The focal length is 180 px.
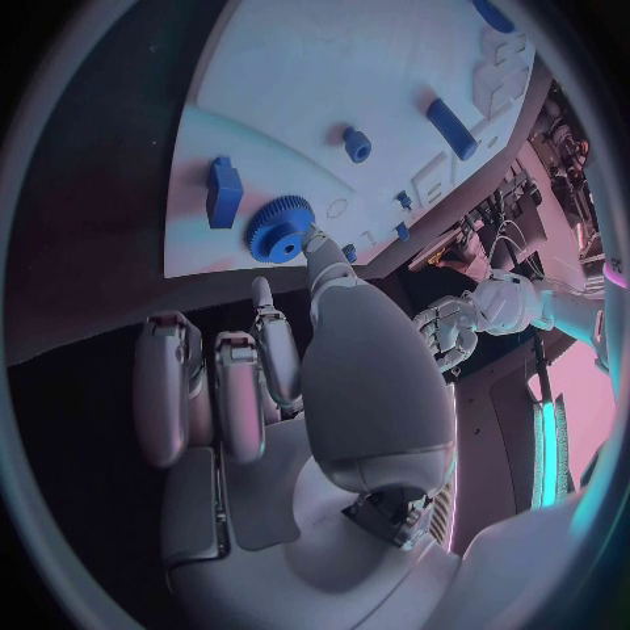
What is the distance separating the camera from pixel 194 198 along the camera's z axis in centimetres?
8.2

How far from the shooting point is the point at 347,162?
0.325 feet

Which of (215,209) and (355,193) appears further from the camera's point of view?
(355,193)

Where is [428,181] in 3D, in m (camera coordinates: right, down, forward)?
(0.150, -0.135, 0.169)

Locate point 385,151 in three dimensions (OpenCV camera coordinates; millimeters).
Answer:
(57, -100, 106)

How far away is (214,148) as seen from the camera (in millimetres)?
66

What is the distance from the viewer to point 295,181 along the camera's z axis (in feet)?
0.366

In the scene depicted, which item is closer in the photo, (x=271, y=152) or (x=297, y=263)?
(x=271, y=152)

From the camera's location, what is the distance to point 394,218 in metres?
0.247

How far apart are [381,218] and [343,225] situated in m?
0.076

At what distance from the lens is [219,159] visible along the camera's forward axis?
0.070 meters

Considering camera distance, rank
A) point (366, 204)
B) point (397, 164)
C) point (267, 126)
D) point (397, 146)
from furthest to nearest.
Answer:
1. point (366, 204)
2. point (397, 164)
3. point (397, 146)
4. point (267, 126)

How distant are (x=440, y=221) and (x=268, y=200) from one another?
1.639 ft

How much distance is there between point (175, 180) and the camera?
66 millimetres

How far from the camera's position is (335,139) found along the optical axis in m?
0.080

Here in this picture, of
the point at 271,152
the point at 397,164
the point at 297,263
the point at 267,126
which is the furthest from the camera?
the point at 297,263

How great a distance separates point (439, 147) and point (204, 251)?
0.814ft

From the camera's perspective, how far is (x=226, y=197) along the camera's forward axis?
0.221 feet

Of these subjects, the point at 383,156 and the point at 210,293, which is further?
the point at 210,293

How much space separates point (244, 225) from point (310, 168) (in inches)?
2.32

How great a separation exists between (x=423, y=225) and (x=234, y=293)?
0.421m

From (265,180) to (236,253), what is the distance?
6.6 cm

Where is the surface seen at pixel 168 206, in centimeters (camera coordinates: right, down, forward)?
(-8.2, -5.0, 7.5)
